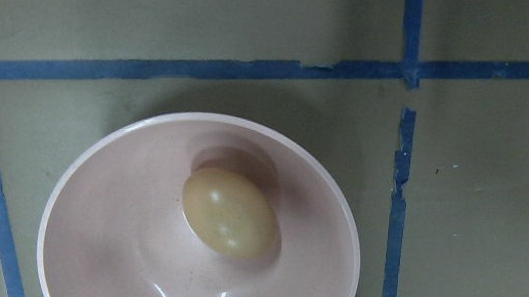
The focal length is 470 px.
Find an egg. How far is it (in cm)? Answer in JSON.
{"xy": [228, 213], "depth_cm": 24.7}
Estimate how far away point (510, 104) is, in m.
0.28
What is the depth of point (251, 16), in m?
0.25
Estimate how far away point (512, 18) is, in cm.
26.1
